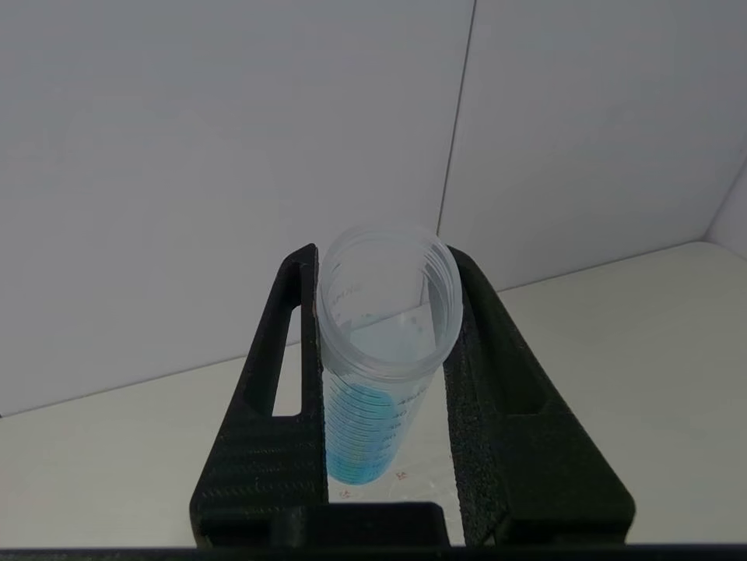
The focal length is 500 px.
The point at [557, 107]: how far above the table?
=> 20.7 cm
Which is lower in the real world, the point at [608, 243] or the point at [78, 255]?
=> the point at [608, 243]
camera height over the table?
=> 36.5 cm
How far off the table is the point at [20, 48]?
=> 28.7 cm
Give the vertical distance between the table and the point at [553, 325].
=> 0.0 cm
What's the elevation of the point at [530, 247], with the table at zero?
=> 5.7 cm
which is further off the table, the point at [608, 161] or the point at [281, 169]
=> the point at [281, 169]
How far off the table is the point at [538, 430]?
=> 30.1 cm
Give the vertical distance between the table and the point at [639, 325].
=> 0.0 cm
